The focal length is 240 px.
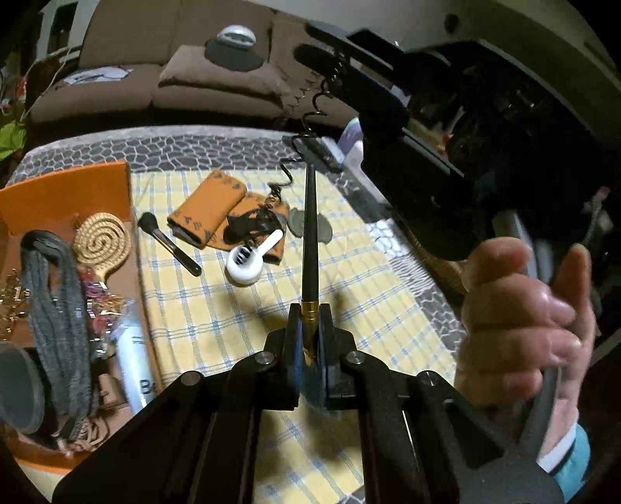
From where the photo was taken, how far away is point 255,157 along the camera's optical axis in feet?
1.625

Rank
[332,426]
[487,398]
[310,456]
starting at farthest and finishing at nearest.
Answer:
[332,426] > [310,456] > [487,398]

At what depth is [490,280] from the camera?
0.246ft

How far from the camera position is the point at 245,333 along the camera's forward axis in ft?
0.823

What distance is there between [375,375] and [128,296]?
0.262 metres

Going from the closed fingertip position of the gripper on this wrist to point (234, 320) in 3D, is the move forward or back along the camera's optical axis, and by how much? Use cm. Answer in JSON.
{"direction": "forward", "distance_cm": 12.5}

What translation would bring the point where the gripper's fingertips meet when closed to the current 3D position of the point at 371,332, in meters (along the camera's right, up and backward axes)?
(0.090, -0.083, -0.191)

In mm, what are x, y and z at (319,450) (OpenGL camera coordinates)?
(11, -213, -189)

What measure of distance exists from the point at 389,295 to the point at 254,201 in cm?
27.1

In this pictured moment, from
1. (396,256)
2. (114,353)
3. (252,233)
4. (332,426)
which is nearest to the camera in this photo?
(114,353)

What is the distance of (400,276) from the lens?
432 mm

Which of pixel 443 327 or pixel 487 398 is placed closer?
pixel 487 398

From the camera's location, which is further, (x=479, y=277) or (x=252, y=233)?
(x=252, y=233)

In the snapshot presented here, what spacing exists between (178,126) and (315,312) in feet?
1.897

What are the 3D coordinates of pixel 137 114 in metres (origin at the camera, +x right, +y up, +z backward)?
(-0.688, 0.543, -0.659)

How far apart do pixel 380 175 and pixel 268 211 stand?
9.14 inches

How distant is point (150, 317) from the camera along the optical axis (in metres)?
0.204

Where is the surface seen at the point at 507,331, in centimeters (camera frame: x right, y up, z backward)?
(7.2, -3.0, -6.1)

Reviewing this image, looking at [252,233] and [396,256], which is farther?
[396,256]

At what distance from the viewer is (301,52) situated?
0.081 m

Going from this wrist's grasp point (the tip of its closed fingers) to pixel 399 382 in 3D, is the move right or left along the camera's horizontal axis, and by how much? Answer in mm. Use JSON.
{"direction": "right", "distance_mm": 31}

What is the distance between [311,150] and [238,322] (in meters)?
0.507

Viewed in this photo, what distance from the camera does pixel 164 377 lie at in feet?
0.578

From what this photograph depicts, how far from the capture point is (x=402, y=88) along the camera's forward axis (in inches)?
2.96

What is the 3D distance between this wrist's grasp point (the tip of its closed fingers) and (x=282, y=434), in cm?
16.7

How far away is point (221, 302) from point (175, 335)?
0.070m

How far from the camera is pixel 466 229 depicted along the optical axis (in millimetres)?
113
